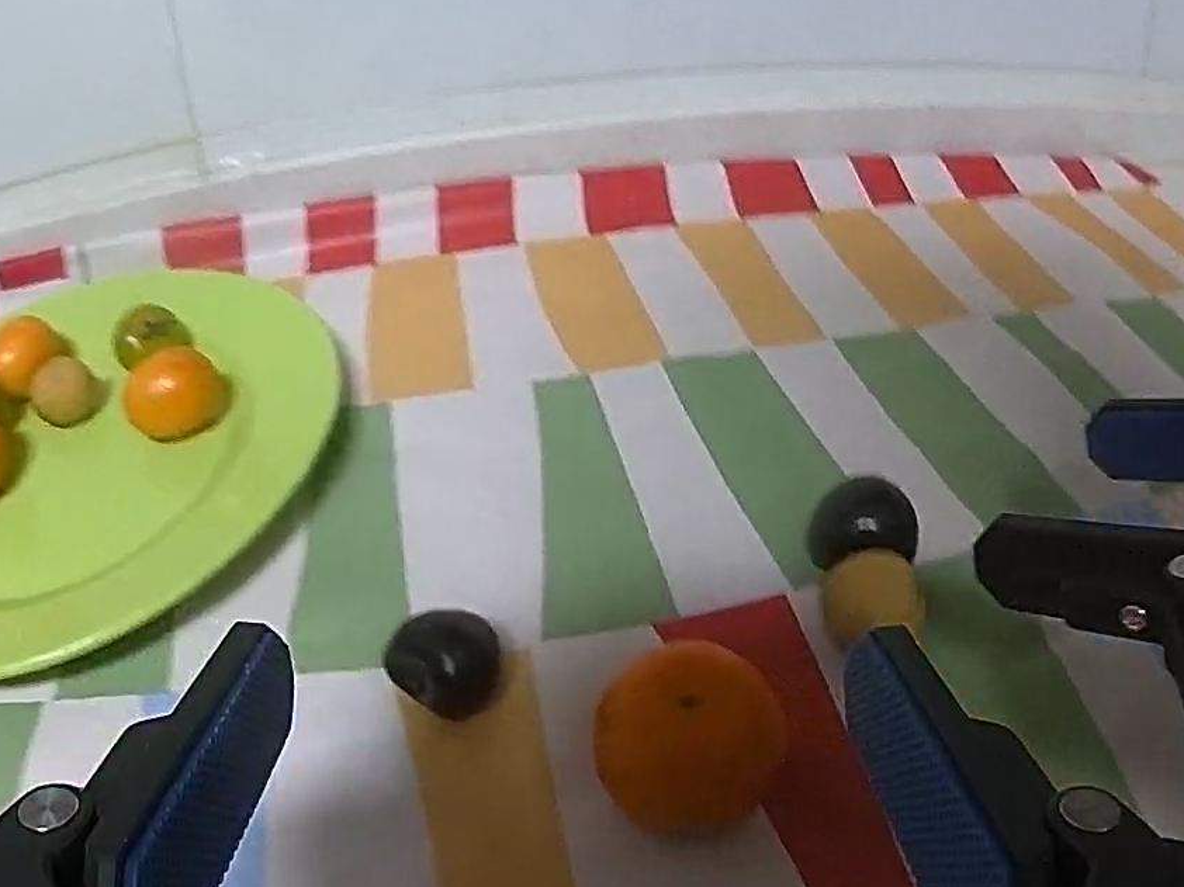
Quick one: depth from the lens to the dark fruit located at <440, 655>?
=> about 0.191 m
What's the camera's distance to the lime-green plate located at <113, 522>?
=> about 0.252 m
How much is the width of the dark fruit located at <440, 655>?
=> about 0.028 m
